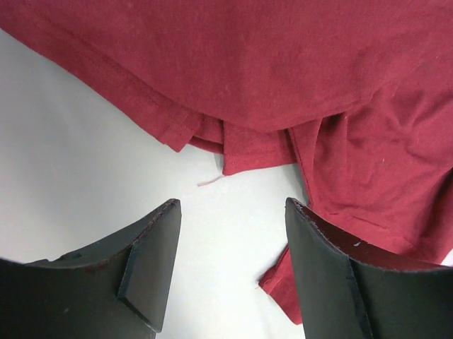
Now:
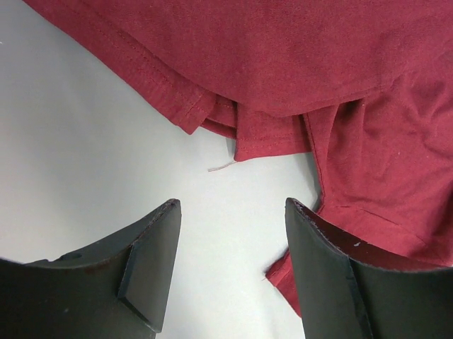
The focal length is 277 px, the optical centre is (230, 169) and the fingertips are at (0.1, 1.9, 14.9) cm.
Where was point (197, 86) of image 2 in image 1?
[183, 106]
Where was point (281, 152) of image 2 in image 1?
[268, 165]
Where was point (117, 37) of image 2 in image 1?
[103, 63]
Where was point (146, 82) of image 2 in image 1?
[133, 104]
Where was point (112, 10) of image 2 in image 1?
[96, 38]
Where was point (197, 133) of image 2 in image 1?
[185, 150]
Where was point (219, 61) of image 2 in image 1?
[203, 83]
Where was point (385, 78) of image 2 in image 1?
[365, 92]
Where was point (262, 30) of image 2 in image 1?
[244, 53]
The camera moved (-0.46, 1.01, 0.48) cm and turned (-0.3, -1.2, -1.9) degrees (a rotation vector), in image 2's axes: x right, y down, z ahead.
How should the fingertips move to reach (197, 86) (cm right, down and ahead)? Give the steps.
In image 1: (183, 106)
Lens distortion: small
Without the rotation = (183, 106) rotated by (0.3, 1.2, 1.9) degrees = (191, 103)
Parallax in y = 103 - 86 = 17 px
Pixels from centre = 103 - 169 = -66 px
Depth = (focal length · move down - pixels from centre · move ahead) / parallax = (277 · 1.01 - (-66) · 0.48) / 17 = (279.77 - (-31.68)) / 17 = 311.45 / 17 = 18.3 cm
Right of the camera = (x - centre x) · depth / focal length = (197 - 230) · 18.3 / 277 = -2.2 cm
Down from the camera = (y - centre y) · depth / focal length = (86 - 169) · 18.3 / 277 = -5.5 cm
From the fingertips = (right, down, depth) - fingertips = (-2.2, -5.5, 18.3) - (0.1, 1.9, 14.9) = (-2.3, -7.4, 3.4) cm
Would closing now pinch that exact spot? no
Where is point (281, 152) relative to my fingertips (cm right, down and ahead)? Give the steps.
In image 1: (268, 165)
Lens distortion: small
Without the rotation = (268, 165) rotated by (0.3, 1.2, 1.9) degrees = (274, 165)
Parallax in y = 165 - 152 = 13 px
Pixels from centre = 165 - 169 = -4 px
Depth = (focal length · move down - pixels from centre · move ahead) / parallax = (277 · 1.01 - (-4) · 0.48) / 13 = (279.77 - (-1.92)) / 13 = 281.69 / 13 = 21.7 cm
Right of the camera = (x - centre x) · depth / focal length = (281 - 230) · 21.7 / 277 = 4.0 cm
Down from the camera = (y - centre y) · depth / focal length = (152 - 169) · 21.7 / 277 = -1.3 cm
From the fingertips = (right, down, depth) - fingertips = (4.0, -1.3, 21.7) - (0.1, 1.9, 14.9) = (3.9, -3.2, 6.8) cm
Would closing now pinch that exact spot? no
